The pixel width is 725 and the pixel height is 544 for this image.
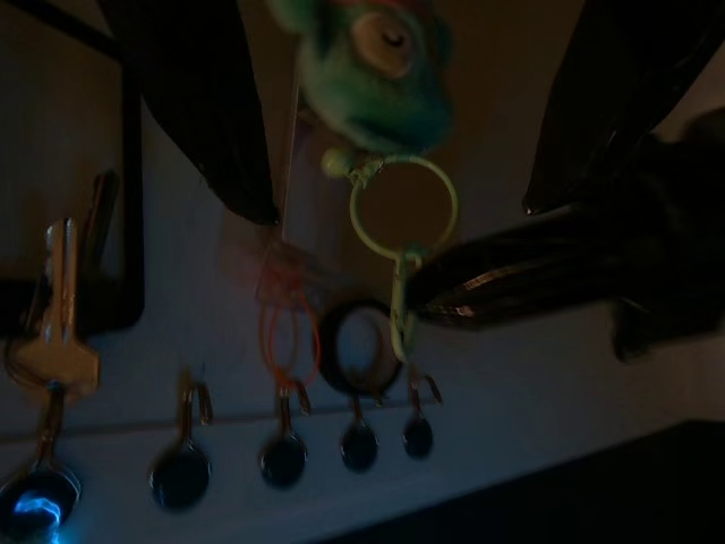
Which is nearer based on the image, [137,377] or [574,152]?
[574,152]

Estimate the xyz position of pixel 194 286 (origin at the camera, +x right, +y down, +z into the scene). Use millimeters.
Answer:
(-58, 2, 154)

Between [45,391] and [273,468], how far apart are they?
8.3 centimetres

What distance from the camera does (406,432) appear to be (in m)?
0.22

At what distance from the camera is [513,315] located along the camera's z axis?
0.473ft

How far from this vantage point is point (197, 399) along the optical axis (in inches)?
5.99

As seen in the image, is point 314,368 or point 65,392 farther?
point 314,368

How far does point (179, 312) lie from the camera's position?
150 mm

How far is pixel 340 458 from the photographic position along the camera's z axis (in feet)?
0.63

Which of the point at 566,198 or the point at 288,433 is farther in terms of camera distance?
the point at 288,433

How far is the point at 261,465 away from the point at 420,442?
0.09m

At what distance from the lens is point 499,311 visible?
5.68 inches

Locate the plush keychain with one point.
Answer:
[373,51]

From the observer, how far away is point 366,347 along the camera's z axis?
20.5 cm

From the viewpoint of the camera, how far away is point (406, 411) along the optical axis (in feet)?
0.72

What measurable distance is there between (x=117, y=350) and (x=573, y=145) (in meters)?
0.13

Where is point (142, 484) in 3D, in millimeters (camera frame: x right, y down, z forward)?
(-68, 63, 138)

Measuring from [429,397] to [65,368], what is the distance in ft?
0.54
